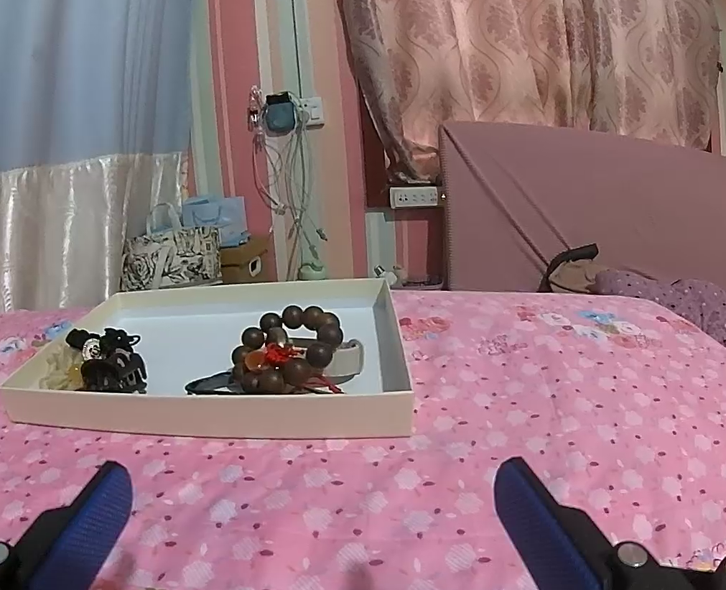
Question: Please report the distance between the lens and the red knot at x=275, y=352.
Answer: 12.3 in.

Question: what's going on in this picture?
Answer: a shallow cream tray holding a beaded bracelet and hair accessories sits on a pink flowery bedspread, with curtains and a striped wall behind it.

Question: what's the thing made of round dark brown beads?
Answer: a beaded bracelet

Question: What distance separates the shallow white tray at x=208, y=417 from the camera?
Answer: 10.6 in.

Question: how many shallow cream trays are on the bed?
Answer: there's just one.

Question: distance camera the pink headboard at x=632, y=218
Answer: 48.4 in.

